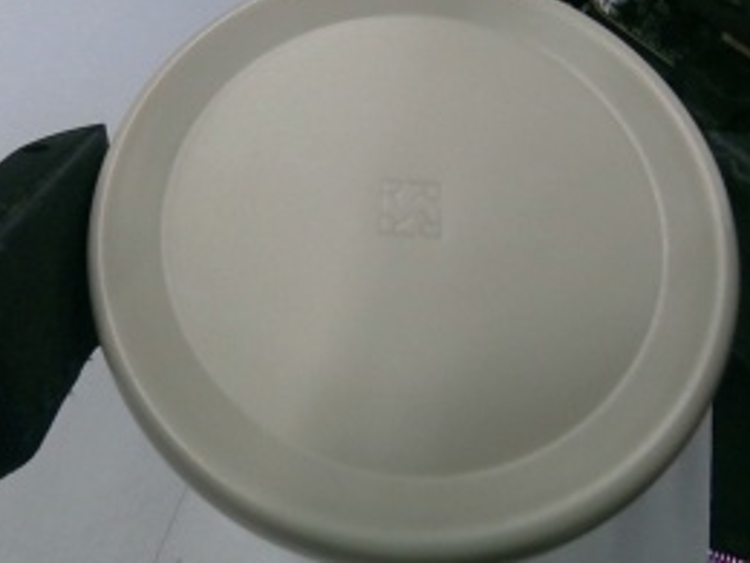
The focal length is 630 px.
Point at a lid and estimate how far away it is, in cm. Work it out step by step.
Position in the image: (413, 246)
Edge pixels: (90, 264), (737, 264)
Span in the image = 737 - 90 = 647 px
True span: about 8.1 cm
Depth = focal length * true span / span in the image = 630 * 8.1 / 647 = 7.9 cm
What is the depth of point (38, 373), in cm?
7.4
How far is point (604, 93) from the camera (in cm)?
8.8
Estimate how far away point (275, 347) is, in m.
0.08
